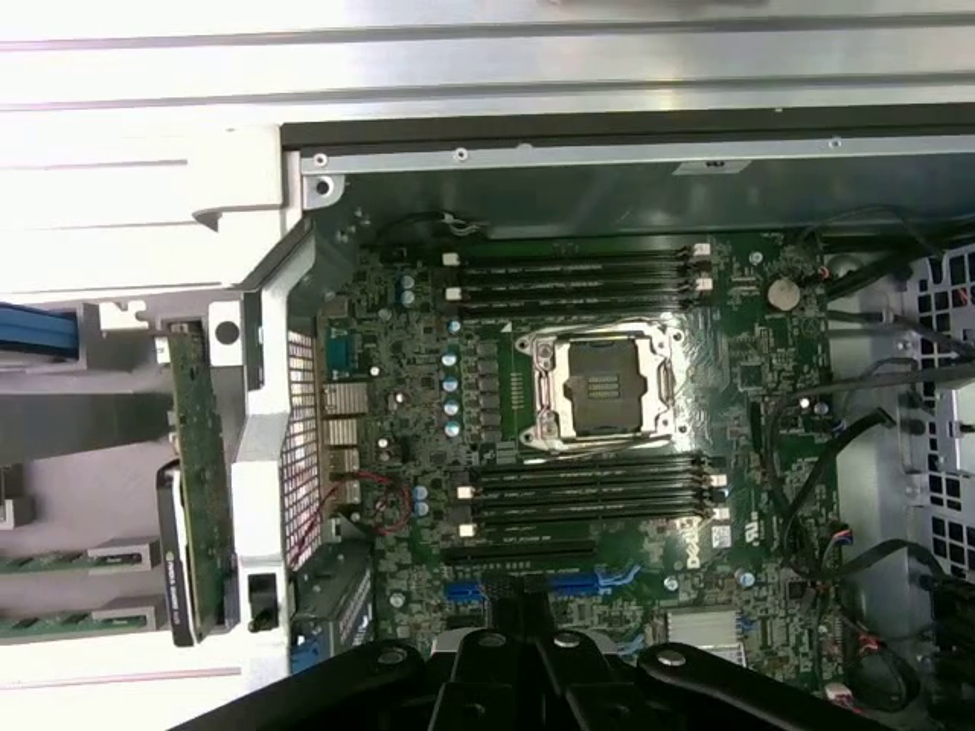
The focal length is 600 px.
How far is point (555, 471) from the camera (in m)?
0.359
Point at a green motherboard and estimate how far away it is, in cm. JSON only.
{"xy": [661, 556], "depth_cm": 36.1}
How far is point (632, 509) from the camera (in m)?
0.360
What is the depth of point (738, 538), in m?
0.362
